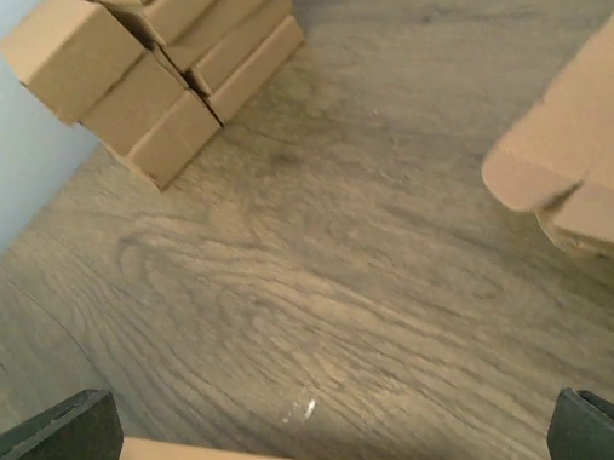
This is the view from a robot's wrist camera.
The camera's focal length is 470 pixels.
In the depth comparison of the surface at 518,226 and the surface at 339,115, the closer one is the surface at 518,226.
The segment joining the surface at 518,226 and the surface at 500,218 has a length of 13 millimeters.
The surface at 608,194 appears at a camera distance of 253 millimeters.
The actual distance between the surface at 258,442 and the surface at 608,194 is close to 249 millimeters.
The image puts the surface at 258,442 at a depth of 286 millimeters.
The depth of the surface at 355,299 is 310 millimeters.
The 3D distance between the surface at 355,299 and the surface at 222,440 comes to 124 millimeters.
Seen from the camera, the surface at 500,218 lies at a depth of 292 millimeters.
